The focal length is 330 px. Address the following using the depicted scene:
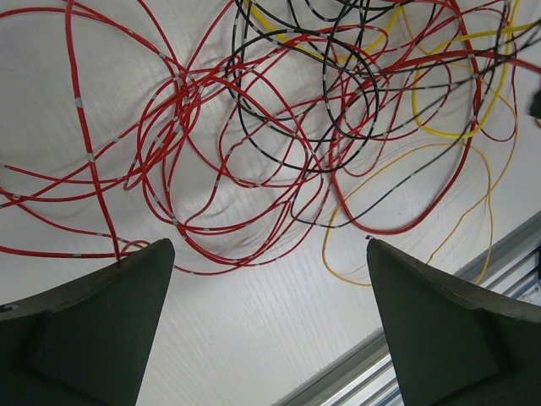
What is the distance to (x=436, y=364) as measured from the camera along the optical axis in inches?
3.38

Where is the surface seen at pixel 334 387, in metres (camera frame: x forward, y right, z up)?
(0.310, 0.072, -0.164)

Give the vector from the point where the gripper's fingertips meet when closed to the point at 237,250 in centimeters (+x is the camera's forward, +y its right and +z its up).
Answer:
(6.9, -1.2, -0.7)

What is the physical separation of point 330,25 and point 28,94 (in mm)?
162

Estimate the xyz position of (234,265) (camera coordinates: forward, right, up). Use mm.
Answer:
(218, -16, -34)

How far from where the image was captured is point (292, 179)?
0.217 metres

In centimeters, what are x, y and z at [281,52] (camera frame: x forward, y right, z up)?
(18.6, 1.3, 9.1)

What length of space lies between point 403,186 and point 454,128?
0.063 m

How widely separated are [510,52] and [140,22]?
0.921 ft

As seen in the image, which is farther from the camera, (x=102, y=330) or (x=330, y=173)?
(x=330, y=173)

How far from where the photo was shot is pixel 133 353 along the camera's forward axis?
111 mm

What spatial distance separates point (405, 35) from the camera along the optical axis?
8.39 inches

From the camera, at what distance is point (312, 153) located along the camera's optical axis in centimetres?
21.6

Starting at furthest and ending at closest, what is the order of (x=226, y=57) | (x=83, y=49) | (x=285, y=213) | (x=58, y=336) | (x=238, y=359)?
(x=238, y=359) > (x=285, y=213) > (x=226, y=57) > (x=83, y=49) > (x=58, y=336)

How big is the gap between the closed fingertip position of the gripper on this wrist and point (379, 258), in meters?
0.053

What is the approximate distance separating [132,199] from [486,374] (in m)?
0.169

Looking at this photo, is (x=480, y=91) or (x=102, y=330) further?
(x=480, y=91)

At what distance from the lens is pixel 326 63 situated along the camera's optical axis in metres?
0.198

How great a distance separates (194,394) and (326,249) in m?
0.143

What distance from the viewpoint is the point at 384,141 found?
23.6 centimetres

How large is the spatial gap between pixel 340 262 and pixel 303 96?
0.425ft

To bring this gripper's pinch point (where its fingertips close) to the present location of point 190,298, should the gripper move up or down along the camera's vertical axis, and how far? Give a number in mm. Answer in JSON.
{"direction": "down", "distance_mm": 38}

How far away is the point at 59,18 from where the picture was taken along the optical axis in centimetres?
14.5

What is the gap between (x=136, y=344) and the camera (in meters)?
0.114

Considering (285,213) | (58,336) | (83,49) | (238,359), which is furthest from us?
(238,359)

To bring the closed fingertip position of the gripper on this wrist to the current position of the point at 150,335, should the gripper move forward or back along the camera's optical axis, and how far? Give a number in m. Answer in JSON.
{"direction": "back", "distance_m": 0.023}
